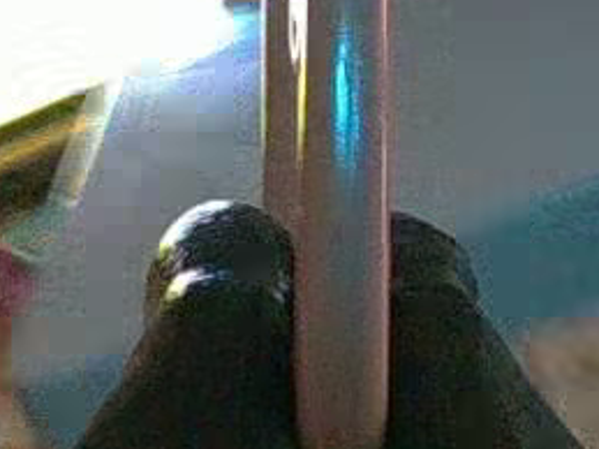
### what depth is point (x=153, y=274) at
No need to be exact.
approx. 8 centimeters

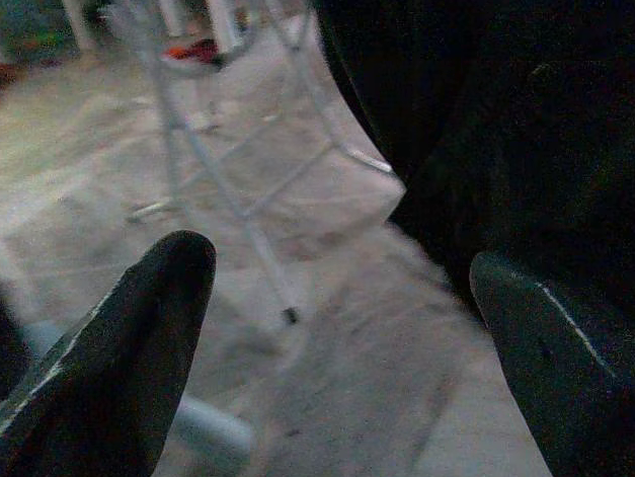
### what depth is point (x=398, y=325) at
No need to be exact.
approx. 84 centimeters

